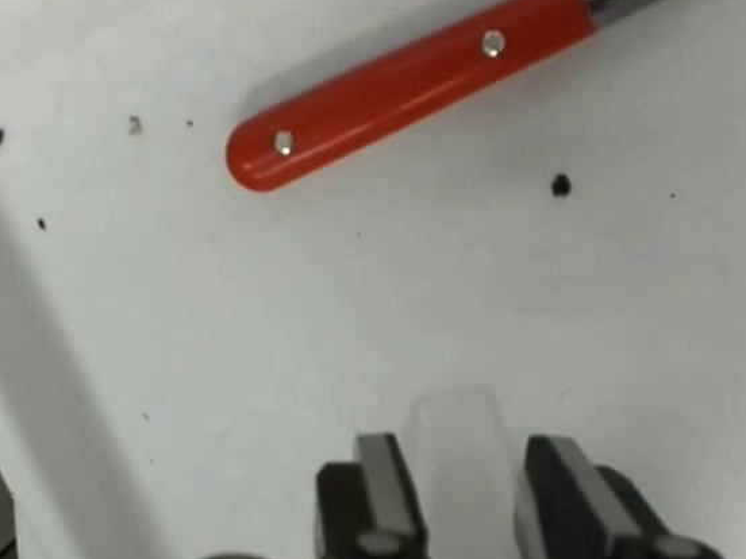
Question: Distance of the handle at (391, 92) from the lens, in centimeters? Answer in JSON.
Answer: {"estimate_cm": 22.3}

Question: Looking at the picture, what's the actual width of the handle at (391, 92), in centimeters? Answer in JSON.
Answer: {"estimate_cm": 1.6}

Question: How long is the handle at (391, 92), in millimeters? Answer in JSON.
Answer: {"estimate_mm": 86}

